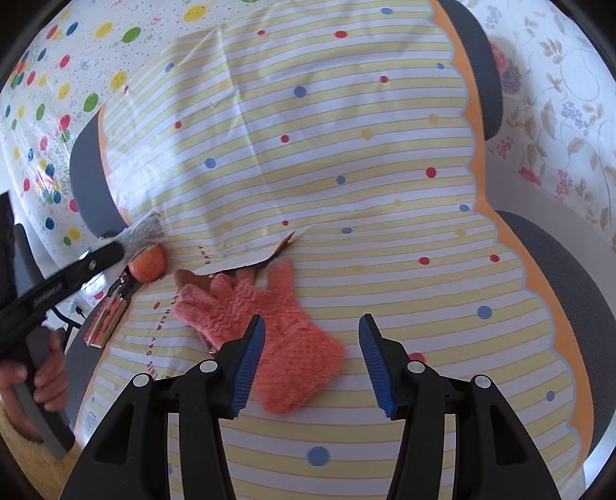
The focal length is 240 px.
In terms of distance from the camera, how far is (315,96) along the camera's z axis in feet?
0.734

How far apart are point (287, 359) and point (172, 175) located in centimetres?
27.7

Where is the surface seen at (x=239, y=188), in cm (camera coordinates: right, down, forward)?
(-9.1, -9.5, 28.6)

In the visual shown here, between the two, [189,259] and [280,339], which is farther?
[189,259]

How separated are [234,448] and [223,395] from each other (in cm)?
11.3

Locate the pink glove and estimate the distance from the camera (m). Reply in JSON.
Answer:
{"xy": [277, 331], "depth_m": 0.192}

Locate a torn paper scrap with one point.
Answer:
(266, 254)

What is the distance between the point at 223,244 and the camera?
34.6cm

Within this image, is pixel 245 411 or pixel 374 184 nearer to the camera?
pixel 245 411

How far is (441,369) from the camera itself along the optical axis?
5.65 inches

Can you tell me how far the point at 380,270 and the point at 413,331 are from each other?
8.1cm

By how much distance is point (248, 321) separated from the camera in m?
0.200

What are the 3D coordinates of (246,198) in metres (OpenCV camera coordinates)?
(-0.085, -0.084, 0.298)

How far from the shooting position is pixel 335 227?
1.044 ft

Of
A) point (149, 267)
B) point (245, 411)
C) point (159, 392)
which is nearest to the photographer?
point (159, 392)

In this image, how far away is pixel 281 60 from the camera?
200 mm

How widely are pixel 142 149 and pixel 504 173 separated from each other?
76.6 cm

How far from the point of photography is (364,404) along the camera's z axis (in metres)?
0.142

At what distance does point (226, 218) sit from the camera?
319mm
